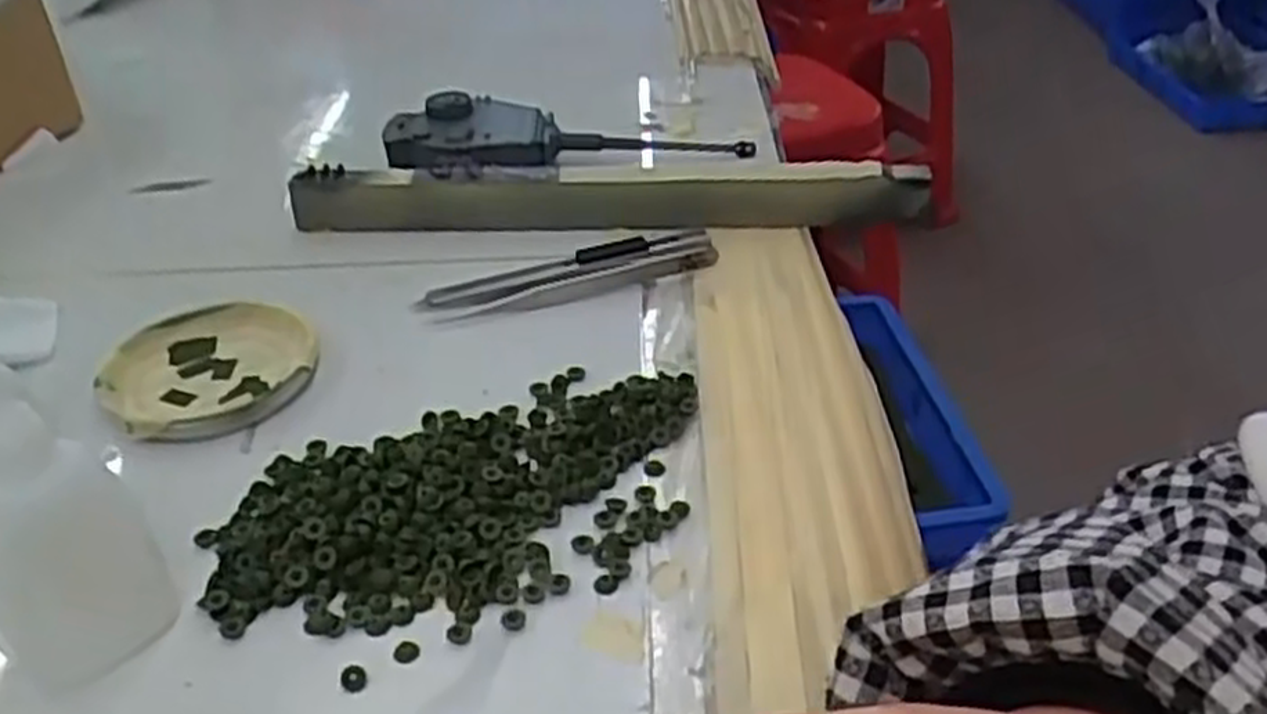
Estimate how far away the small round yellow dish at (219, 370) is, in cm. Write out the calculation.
Opposite edges: (95, 399), (318, 339)
Physical size ≈ 9.0 cm
Apparent size = sqrt((318 - 95)^2 + (399 - 339)^2) = 231 px
Focal length ≈ 1100 px
Distance = focal length * physical size / apparent size = 1100 * 9.0 / 231 = 42.9 cm
